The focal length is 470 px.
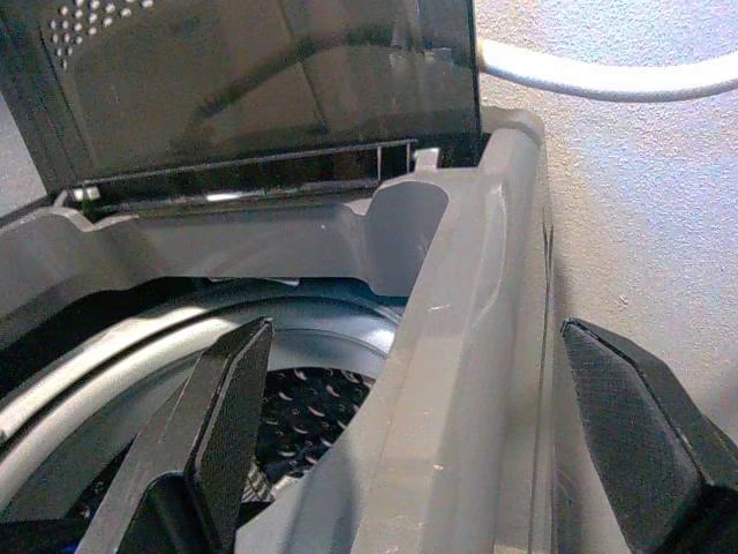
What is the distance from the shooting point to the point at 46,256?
0.442m

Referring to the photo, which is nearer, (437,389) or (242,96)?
(437,389)

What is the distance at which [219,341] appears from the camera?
0.095m

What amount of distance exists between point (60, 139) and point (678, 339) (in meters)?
0.631

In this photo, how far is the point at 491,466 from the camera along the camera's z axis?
11.7 cm

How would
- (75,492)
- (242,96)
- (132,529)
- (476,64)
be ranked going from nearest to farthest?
(132,529), (476,64), (242,96), (75,492)

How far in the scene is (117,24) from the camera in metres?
0.359

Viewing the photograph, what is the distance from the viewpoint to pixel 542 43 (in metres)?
0.382

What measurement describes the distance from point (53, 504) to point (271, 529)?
1.458 ft

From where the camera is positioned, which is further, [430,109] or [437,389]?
[430,109]

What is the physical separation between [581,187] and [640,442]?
1.249 feet

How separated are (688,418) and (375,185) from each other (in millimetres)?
251

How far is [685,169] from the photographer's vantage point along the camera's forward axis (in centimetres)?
37.9

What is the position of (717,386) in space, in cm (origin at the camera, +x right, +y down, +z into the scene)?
(34.2, 11.5, 45.7)

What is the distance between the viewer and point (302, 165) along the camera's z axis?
0.336 meters

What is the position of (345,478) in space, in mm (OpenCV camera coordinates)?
(-6, 53, 117)

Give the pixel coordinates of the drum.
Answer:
(313,409)

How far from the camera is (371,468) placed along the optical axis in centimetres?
11.6
